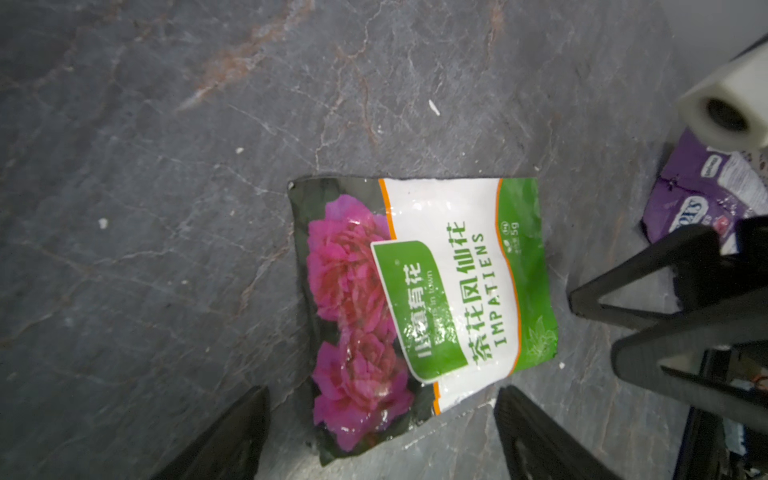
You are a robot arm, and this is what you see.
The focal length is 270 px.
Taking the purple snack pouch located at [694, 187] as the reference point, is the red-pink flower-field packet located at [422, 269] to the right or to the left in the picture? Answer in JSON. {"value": "left"}
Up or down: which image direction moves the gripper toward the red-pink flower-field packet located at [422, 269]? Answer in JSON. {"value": "up"}
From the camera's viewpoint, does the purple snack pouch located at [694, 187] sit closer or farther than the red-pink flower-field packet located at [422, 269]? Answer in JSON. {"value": "farther"}
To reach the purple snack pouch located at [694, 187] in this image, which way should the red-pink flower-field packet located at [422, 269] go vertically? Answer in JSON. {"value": "up"}
